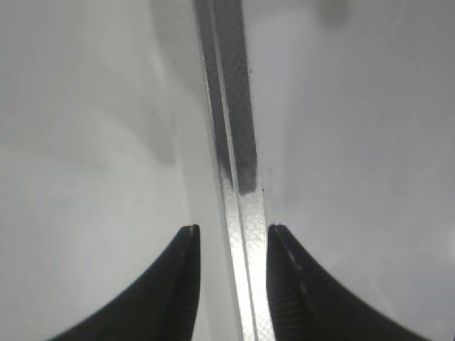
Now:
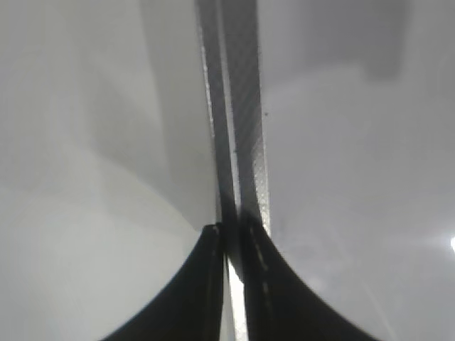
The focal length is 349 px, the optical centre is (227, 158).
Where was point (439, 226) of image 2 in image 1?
[411, 191]
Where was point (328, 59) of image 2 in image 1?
[305, 43]
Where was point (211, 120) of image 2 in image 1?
[210, 97]
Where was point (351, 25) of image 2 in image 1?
[323, 15]
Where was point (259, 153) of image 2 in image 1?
[251, 125]
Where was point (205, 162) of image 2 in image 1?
[205, 134]
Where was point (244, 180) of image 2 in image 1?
[238, 149]
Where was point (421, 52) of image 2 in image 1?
[383, 36]
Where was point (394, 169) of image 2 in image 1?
[367, 139]
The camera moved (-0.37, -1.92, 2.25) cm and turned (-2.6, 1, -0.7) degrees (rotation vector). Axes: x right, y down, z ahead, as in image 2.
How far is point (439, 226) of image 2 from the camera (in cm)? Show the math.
In image 1: (411, 191)
Lens distortion: small
Corrected for the turn = (411, 191) rotated by (2.6, -1, 0.7) degrees = (402, 177)
Disparity in y = 177 - 226 = -49 px
Pixels from centre = 177 - 158 = 19 px
Depth = (focal length * move down - pixels from centre * move ahead) / disparity = (349 * (-1.92) - 19 * 2.25) / (-49) = (-670.08 - 42.75) / (-49) = -712.83 / (-49) = 14.5 cm
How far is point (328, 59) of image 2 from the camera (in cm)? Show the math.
In image 1: (305, 43)
Lens distortion: small
Corrected for the turn = (305, 43) rotated by (2.6, -1, 0.7) degrees = (301, 27)
Disparity in y = 27 - 59 = -32 px
Pixels from centre = 27 - 158 = -131 px
Depth = (focal length * move down - pixels from centre * move ahead) / disparity = (349 * (-1.92) - (-131) * 2.25) / (-32) = (-670.08 - (-294.75)) / (-32) = -375.33 / (-32) = 11.7 cm
